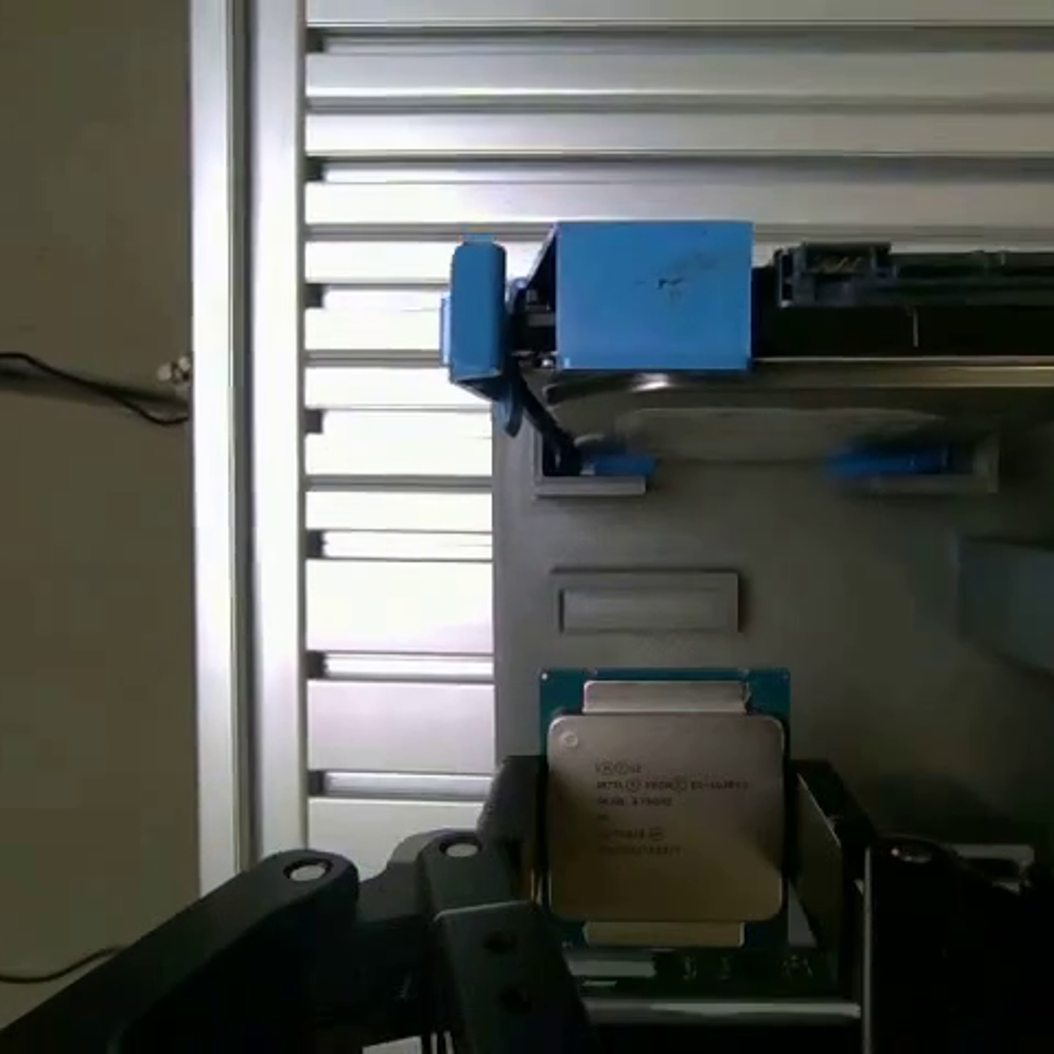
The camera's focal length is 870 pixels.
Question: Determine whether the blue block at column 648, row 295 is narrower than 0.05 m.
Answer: Yes

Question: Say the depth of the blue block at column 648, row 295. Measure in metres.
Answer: Roughly 0.11 m

